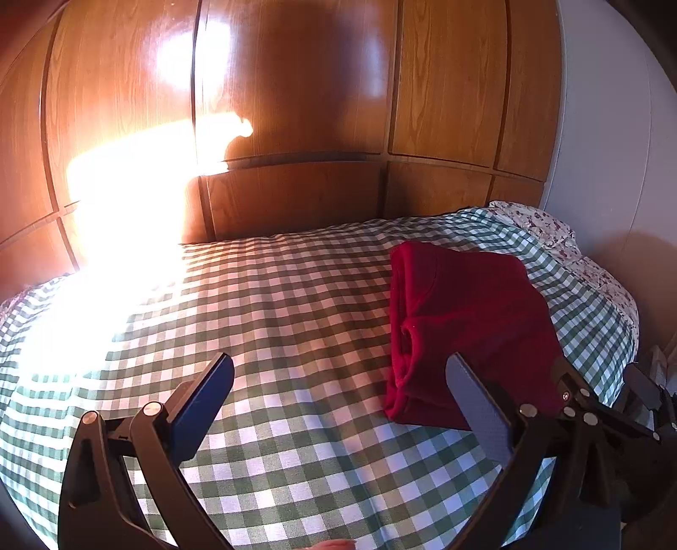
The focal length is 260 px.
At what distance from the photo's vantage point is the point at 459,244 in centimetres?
48.9

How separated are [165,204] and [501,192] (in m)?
0.925

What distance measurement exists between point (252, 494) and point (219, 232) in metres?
0.477

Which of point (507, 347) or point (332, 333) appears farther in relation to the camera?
point (332, 333)

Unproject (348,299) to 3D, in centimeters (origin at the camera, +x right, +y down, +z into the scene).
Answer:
(1.5, 2.0, 33.7)

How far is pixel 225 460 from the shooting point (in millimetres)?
162

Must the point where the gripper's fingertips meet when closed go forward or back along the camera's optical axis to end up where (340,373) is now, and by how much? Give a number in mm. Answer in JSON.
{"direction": "forward", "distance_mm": 115}

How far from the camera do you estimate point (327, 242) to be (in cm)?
45.8

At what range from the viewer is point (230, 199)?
1.532ft

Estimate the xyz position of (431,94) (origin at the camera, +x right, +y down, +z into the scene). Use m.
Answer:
(0.212, -0.423, 0.446)

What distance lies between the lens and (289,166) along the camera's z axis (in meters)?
0.469

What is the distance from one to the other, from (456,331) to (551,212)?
100.2 centimetres

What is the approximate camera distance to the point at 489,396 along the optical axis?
0.068 meters

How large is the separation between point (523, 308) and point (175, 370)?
386mm

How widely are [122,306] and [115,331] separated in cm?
5.8

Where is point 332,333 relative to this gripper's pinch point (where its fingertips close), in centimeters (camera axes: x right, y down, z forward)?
(-0.4, 2.0, 15.7)

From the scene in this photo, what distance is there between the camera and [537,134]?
1.938 feet

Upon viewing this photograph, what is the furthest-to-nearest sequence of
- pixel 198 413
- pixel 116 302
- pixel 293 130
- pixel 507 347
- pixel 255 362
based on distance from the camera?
pixel 293 130
pixel 116 302
pixel 255 362
pixel 507 347
pixel 198 413

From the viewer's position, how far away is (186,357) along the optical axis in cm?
24.7

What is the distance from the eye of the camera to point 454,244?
48.6 cm

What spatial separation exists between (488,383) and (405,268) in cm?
23.6

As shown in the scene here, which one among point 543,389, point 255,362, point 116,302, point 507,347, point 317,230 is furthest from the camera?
point 317,230

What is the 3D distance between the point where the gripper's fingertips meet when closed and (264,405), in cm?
12.6

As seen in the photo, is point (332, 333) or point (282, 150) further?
point (282, 150)

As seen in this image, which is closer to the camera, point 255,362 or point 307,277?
point 255,362

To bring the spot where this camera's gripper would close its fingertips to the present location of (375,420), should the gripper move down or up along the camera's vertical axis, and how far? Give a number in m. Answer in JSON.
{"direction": "down", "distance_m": 0.083}

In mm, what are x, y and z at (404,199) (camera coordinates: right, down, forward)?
(163, -204, 596)
